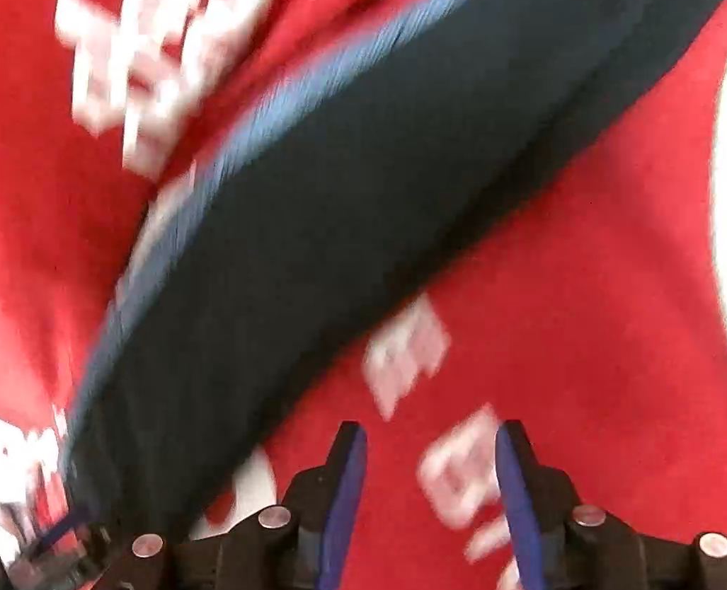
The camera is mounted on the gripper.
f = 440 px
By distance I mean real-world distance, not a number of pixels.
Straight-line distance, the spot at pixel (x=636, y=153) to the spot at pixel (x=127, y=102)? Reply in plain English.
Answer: Measured in 3D, the distance from the spot at pixel (x=636, y=153) to the spot at pixel (x=127, y=102) is 34.7 centimetres.
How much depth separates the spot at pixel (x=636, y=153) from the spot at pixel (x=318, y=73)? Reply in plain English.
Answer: The spot at pixel (x=318, y=73) sits deeper in the scene than the spot at pixel (x=636, y=153), by 9.9 centimetres.
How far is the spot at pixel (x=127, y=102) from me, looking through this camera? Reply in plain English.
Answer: The camera is separated from the spot at pixel (x=127, y=102) by 29.0 centimetres.
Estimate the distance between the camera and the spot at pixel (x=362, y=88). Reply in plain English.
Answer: The depth of the spot at pixel (x=362, y=88) is 22.5 centimetres.
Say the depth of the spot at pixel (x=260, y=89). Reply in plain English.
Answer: From where the picture was taken, the spot at pixel (x=260, y=89) is about 31.1 centimetres away.
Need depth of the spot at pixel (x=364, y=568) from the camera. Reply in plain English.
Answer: The estimated depth of the spot at pixel (x=364, y=568) from the camera is 18.1 centimetres.
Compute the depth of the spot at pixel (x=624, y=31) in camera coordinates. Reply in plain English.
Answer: Looking through the camera, the spot at pixel (x=624, y=31) is about 15.1 centimetres away.
